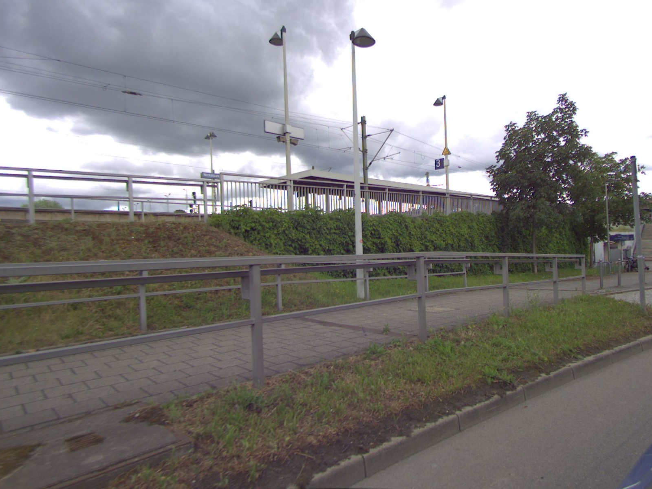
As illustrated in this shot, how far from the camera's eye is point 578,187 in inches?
837

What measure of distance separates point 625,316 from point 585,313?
23.3 inches

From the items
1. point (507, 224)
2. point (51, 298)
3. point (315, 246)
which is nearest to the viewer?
point (51, 298)

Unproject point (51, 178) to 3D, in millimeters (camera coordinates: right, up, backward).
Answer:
(-5461, 1272, -8299)

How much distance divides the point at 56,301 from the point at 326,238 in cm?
746

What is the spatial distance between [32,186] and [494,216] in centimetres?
1916

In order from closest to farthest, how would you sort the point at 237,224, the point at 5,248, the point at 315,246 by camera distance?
the point at 5,248 < the point at 237,224 < the point at 315,246

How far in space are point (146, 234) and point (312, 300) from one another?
143 inches

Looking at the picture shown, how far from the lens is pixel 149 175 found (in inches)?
374

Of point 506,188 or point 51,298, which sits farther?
point 506,188

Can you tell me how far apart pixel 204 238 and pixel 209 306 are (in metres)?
2.53

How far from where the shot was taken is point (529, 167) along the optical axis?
19853 millimetres

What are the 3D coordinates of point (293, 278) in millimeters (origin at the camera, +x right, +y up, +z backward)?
(-721, -740, -9197)

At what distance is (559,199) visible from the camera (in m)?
21.0

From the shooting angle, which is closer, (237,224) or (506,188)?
(237,224)

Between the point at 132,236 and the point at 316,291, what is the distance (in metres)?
3.89

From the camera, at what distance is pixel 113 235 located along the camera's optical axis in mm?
8022

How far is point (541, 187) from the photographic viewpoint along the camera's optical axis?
1900 cm

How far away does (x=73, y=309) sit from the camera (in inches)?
239

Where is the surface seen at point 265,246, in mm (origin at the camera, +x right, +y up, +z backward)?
(-1572, -61, -10690)

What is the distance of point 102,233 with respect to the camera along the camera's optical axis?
801 centimetres

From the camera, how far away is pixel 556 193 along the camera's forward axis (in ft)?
61.7

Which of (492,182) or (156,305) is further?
(492,182)
